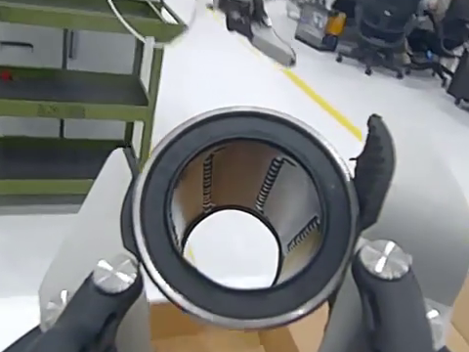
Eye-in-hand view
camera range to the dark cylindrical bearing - 0.11 m
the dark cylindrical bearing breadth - 0.05 m
